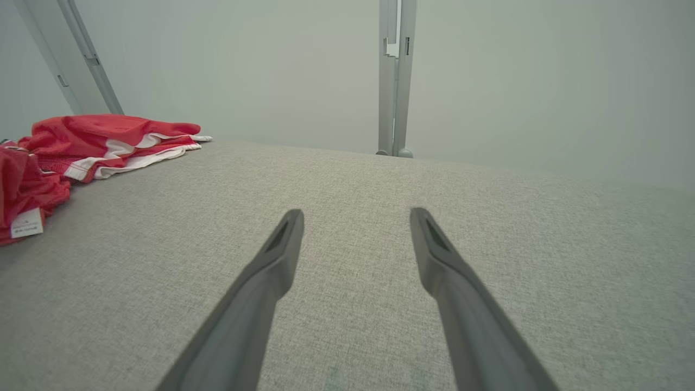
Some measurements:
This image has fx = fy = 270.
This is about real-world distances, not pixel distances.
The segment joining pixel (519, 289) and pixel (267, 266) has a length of 193 millimetres.
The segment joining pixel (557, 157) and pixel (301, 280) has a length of 630 millimetres.
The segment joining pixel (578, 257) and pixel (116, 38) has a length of 1094 millimetres.
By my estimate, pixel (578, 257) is 214 millimetres from the camera.
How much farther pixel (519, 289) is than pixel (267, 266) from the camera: 112 millimetres.
